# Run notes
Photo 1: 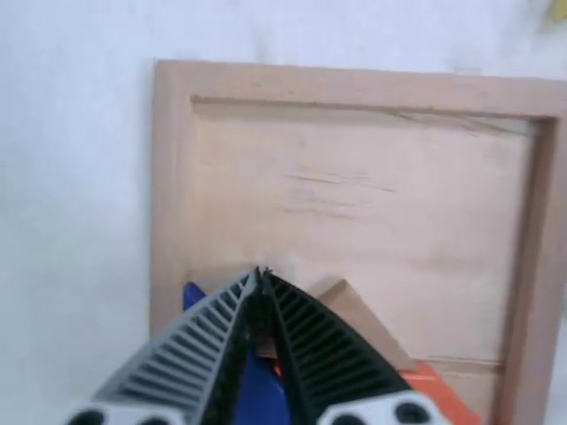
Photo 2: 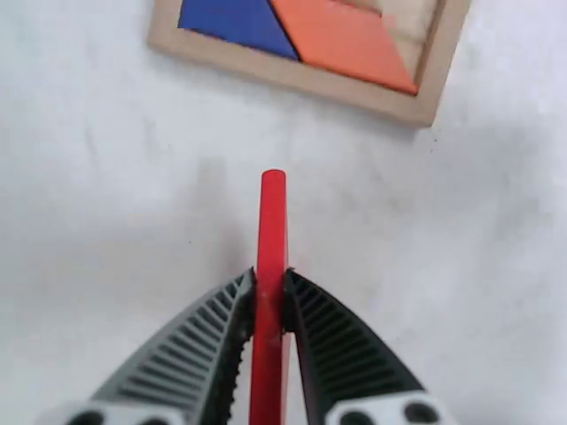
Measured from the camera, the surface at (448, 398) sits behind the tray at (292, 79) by 3.2 centimeters.
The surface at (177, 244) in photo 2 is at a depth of 16.6 centimeters.
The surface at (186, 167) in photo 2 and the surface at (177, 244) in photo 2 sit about 3.2 centimeters from each other.
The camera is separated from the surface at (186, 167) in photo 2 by 16.2 centimeters.
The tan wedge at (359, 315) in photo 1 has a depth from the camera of 10.6 centimeters.
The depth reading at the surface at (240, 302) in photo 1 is 10.6 centimeters.
